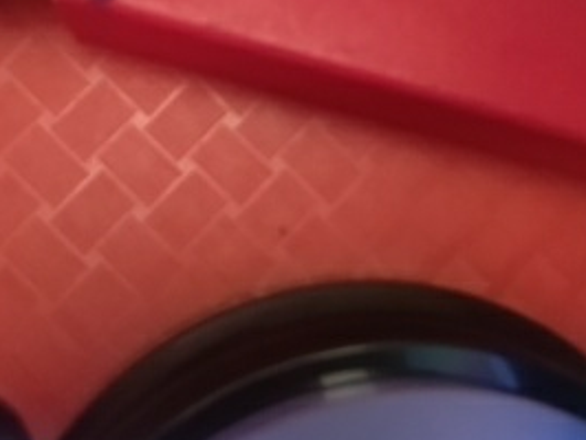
Could you estimate how far the surface at x=82, y=135 is from the camera, in metres? Digits only.

0.098

What depth does the camera see the surface at x=540, y=47 at, in metres? Digits only.

0.092

The surface at x=137, y=234 is how far from the camera, in metres? Digits only.

0.099

How far away does the surface at x=294, y=271 sit from the point where this was shot, in metres? Digits only.

0.101

Camera distance of the surface at x=58, y=60, in metres? Digits only.

0.098

In this photo, does the surface at x=448, y=192 lie less than 0.2 metres from the point the shot was taken from? Yes or no?

yes

What distance is there between the surface at x=294, y=271 and the surface at x=58, y=60, in metres? Digits only.

0.043

Guess how far the surface at x=9, y=111 is from the lens. (in metres) Digits only.

0.097

